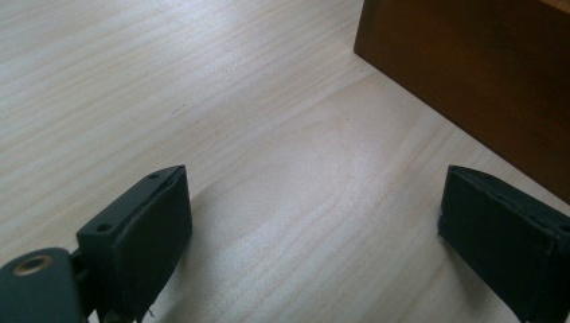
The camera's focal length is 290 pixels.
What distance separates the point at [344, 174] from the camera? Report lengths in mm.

128 millimeters

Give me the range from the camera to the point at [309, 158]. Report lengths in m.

0.131 meters

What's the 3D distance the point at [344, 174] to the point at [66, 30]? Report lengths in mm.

165 millimeters

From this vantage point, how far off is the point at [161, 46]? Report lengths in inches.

6.0 inches

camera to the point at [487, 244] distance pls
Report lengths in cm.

7.6 centimeters

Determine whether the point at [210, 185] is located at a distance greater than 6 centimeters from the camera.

Yes

